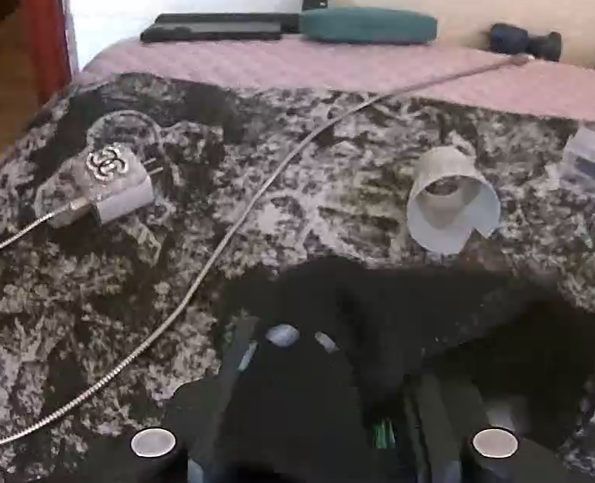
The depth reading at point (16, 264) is 32.3 centimeters.
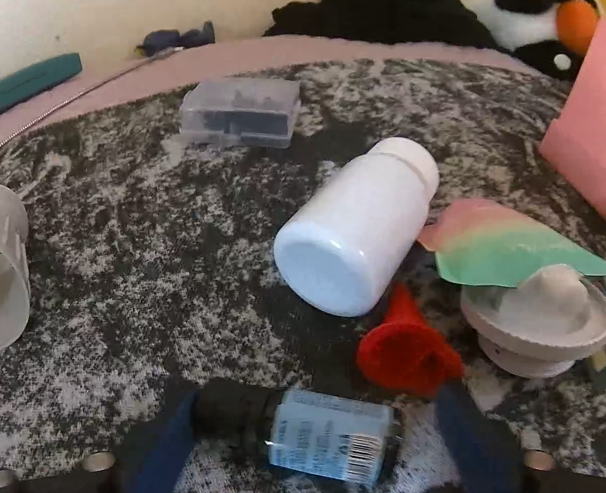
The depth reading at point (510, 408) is 10.4 centimeters.
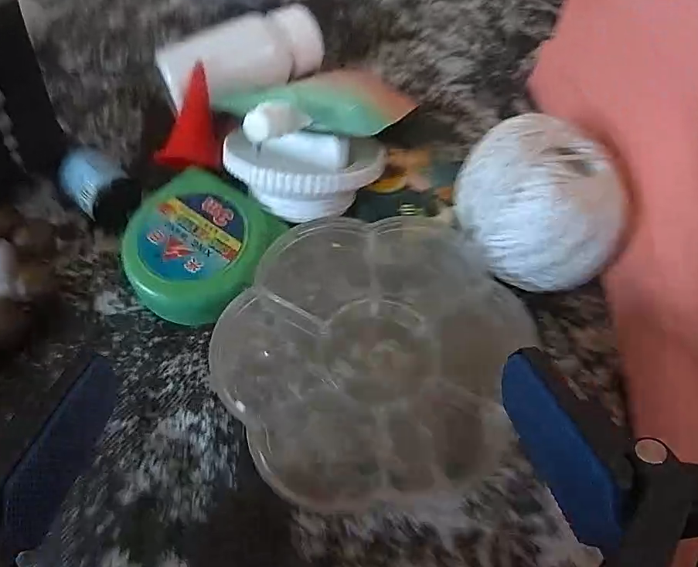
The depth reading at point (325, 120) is 16.3 centimeters.
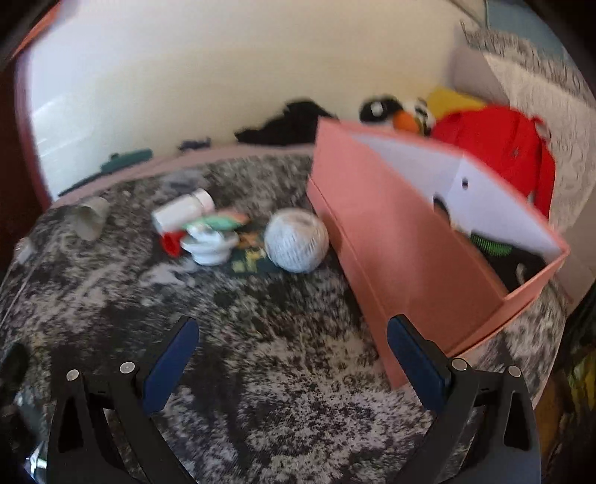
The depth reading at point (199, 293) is 21.2 centimeters.
